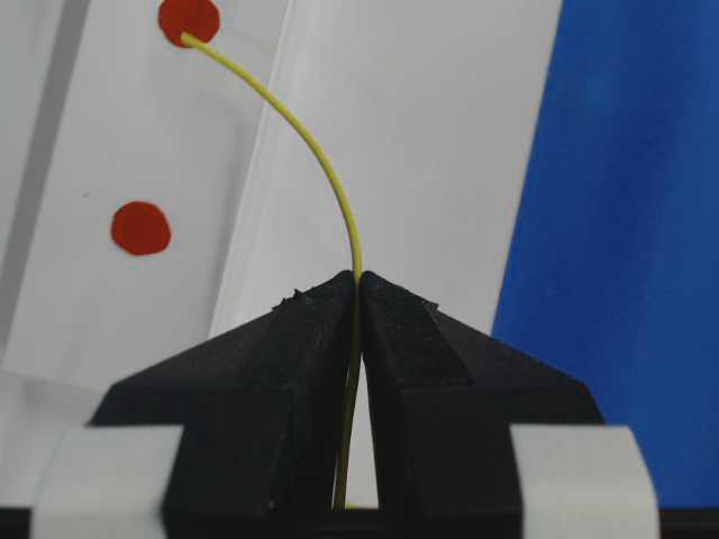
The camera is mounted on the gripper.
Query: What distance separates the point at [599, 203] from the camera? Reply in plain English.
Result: By my estimate, the point at [599, 203] is 0.245 m from the camera.
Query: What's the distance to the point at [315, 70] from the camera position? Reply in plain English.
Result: The z-distance from the camera to the point at [315, 70] is 0.231 m.
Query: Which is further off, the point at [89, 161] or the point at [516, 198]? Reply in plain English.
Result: In this photo, of the point at [89, 161] and the point at [516, 198], the more distant one is the point at [516, 198].
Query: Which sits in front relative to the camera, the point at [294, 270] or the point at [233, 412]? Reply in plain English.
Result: Of the point at [294, 270] and the point at [233, 412], the one in front from the camera's view is the point at [233, 412].
